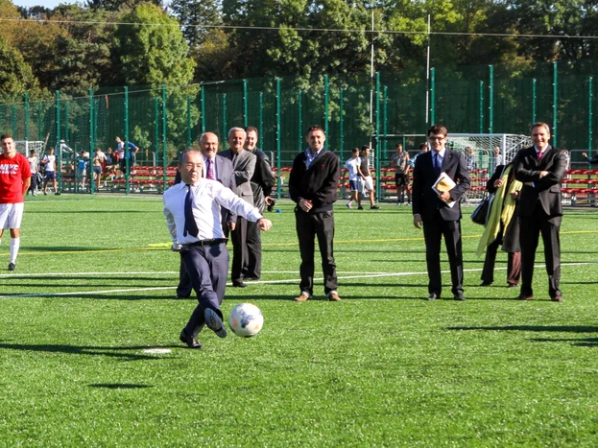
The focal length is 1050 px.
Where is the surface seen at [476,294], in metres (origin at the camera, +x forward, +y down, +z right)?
(12.30, 0.83, 2.07)

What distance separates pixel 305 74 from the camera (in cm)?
7712

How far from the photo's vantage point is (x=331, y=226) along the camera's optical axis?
12.0 metres

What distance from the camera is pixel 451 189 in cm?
1178

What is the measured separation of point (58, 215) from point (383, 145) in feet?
54.1

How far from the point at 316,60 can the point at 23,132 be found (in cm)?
2695

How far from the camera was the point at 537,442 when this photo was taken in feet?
19.0

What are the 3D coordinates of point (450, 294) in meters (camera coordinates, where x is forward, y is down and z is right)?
(12.25, 0.83, 1.76)

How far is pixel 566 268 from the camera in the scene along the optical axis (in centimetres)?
1517

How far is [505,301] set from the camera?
38.2ft

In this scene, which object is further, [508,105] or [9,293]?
[508,105]

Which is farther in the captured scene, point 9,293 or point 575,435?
point 9,293

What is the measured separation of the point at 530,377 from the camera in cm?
740

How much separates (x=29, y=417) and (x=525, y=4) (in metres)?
71.8

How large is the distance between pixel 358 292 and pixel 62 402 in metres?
6.21

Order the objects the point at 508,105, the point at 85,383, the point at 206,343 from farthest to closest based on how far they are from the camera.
the point at 508,105
the point at 206,343
the point at 85,383

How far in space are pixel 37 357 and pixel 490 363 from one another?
3.54 meters

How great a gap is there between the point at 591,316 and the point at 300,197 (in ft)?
11.5

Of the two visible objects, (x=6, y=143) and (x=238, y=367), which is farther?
(x=6, y=143)

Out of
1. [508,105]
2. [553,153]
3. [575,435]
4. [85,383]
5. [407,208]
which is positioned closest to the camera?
[575,435]

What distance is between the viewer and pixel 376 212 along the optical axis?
3151cm

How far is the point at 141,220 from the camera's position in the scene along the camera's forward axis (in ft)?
90.2

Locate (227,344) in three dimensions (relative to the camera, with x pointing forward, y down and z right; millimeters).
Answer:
(8872, 1017, -597)
